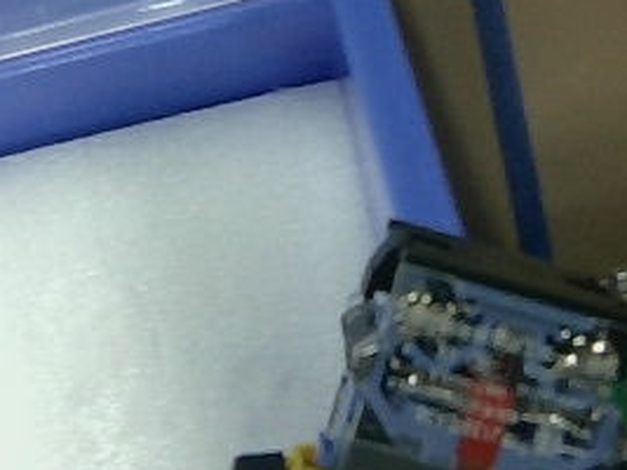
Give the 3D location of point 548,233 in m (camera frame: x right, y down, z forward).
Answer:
(0.074, 0.000, 0.341)

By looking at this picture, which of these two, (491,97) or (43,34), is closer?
(43,34)

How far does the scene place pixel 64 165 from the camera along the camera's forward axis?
0.307 meters

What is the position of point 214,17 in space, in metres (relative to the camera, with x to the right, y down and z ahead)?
(-0.024, -0.054, 0.265)

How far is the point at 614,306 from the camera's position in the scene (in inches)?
5.50

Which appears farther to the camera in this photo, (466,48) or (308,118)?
(466,48)

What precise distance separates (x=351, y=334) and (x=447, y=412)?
0.016 m

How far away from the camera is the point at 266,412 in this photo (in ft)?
1.032

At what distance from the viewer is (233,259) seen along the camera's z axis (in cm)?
30.9

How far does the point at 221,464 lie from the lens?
0.316 meters

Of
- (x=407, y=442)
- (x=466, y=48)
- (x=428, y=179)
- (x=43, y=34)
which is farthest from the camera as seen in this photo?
(x=466, y=48)

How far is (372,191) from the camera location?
273 millimetres

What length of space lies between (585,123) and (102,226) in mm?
150

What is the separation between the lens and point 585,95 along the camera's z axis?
13.18 inches

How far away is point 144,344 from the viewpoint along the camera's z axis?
0.312 meters

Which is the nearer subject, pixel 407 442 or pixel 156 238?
pixel 407 442

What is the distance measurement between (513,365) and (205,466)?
193 mm

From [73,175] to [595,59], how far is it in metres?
0.161

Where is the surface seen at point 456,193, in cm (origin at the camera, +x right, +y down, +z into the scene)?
(4.5, -1.3, 33.9)

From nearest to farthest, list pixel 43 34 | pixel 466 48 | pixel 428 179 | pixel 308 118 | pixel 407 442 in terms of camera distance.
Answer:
pixel 407 442 → pixel 428 179 → pixel 43 34 → pixel 308 118 → pixel 466 48

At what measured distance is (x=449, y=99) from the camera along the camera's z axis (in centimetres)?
33.4

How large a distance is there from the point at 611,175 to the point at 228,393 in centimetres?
13.5

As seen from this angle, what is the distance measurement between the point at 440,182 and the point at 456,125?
12.3 cm
